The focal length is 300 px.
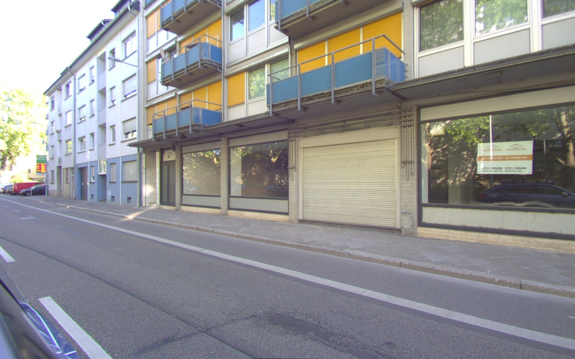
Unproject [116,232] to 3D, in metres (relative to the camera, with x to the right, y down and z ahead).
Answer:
(-5.56, 1.73, 9.96)

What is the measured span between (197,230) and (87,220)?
7186 millimetres

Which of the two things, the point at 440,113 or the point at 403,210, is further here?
the point at 403,210

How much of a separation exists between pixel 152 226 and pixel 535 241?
1163 cm

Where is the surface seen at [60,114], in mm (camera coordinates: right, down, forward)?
(-25017, -7038, 33599)

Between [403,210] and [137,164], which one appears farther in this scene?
[137,164]

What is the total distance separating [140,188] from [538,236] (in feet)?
62.3

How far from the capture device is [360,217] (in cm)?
891

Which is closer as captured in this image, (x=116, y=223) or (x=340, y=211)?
(x=340, y=211)

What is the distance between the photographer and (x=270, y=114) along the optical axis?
932 cm

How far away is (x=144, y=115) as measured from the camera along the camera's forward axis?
18.6 meters

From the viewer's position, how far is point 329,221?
9.64 metres

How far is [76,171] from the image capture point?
28.8 metres

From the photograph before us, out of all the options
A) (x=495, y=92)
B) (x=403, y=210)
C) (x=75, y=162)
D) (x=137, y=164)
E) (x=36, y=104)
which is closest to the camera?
(x=495, y=92)

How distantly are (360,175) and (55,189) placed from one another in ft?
125

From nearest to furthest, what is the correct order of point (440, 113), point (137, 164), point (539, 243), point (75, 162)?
point (539, 243), point (440, 113), point (137, 164), point (75, 162)

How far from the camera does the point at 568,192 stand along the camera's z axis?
52.6ft

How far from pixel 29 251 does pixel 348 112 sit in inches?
351

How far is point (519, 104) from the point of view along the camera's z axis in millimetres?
6471

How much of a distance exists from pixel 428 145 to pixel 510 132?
599 cm

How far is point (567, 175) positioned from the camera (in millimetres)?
16045

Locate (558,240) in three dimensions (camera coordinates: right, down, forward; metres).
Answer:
(5.55, 1.21, 6.00)

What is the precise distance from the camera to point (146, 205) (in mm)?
18493
